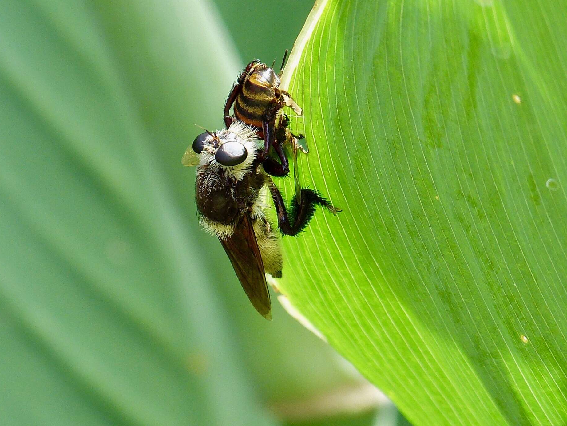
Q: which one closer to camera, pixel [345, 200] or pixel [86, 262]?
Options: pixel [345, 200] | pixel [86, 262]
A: pixel [345, 200]
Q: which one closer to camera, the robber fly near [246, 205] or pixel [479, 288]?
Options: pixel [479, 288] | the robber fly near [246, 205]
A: pixel [479, 288]
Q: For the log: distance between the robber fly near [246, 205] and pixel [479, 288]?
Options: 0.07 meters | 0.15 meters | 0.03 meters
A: 0.03 meters
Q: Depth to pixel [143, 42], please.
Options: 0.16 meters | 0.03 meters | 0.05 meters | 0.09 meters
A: 0.09 meters
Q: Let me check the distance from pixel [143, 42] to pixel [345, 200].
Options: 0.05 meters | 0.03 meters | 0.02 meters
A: 0.03 meters
